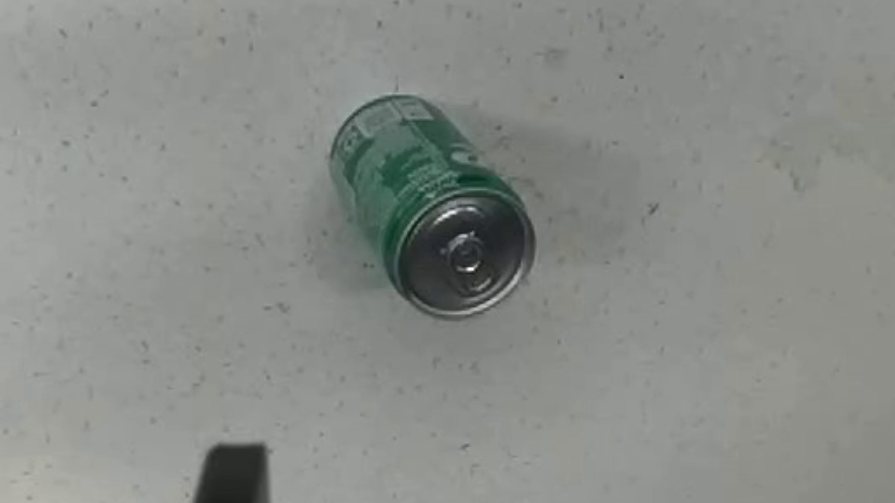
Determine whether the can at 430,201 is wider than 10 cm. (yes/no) No
